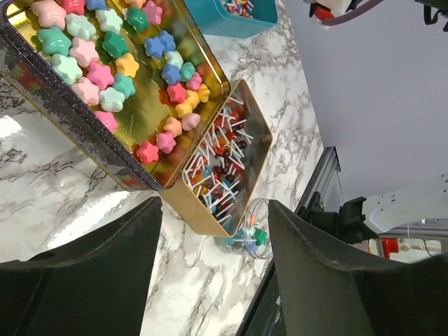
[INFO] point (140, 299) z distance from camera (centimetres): 11.2
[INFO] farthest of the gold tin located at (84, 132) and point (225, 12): point (225, 12)
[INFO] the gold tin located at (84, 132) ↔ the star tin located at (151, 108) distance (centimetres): 9.9
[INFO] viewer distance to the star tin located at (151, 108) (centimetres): 30.2
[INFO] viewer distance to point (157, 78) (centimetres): 31.4
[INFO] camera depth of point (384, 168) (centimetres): 82.3
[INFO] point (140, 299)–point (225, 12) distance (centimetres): 34.0
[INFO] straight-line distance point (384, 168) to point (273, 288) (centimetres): 56.1
